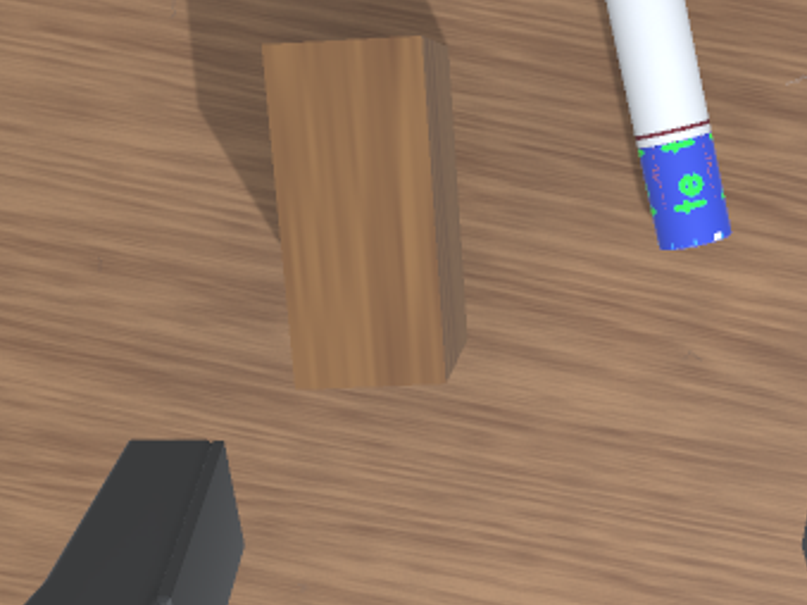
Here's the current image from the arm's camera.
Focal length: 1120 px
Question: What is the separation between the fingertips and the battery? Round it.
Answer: 0.16 m

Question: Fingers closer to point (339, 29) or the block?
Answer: the block

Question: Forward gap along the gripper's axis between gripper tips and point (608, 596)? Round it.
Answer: 0.12 m

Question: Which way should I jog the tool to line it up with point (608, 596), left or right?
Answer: right

